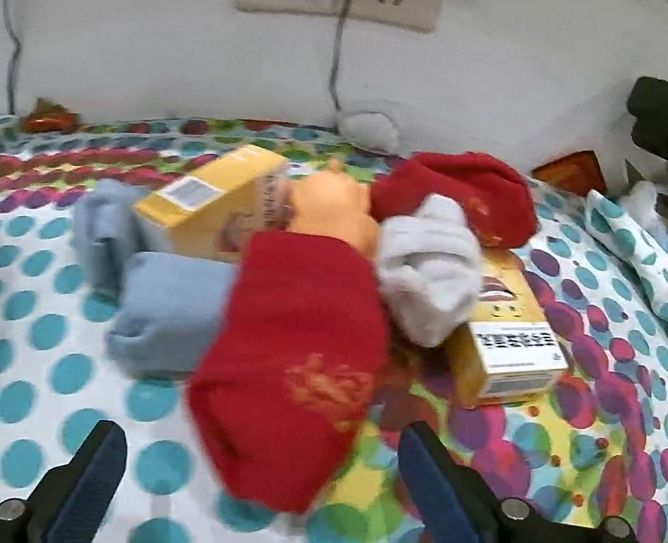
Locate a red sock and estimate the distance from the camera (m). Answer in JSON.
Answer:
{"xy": [296, 358], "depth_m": 0.129}

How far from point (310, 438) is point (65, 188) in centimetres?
28.6

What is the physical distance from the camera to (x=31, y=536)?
4.7cm

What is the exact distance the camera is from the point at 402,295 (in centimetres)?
16.6

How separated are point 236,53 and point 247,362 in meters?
0.310

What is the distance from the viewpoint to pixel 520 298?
0.643ft

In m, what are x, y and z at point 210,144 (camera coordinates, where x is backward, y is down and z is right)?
(-0.330, -0.113, -0.103)

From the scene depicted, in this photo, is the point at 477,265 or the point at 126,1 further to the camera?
the point at 126,1

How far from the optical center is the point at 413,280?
16.3 cm

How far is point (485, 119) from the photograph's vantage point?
13.77 inches

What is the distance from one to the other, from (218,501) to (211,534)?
0.53 inches

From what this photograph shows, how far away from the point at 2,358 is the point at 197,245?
12.4cm

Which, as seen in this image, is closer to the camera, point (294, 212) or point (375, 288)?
point (375, 288)

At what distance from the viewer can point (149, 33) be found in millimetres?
308

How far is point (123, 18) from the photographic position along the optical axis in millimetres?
293

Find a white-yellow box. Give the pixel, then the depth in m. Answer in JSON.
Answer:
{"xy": [512, 345], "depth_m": 0.171}

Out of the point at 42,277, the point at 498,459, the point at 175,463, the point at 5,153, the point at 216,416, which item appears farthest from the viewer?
the point at 5,153

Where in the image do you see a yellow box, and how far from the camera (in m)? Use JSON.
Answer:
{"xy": [210, 200], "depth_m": 0.186}

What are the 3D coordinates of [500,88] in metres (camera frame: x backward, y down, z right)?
(-0.327, -0.169, 0.159)

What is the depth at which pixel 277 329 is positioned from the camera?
0.136 m

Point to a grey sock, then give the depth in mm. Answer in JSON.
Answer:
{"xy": [426, 272], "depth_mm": 166}
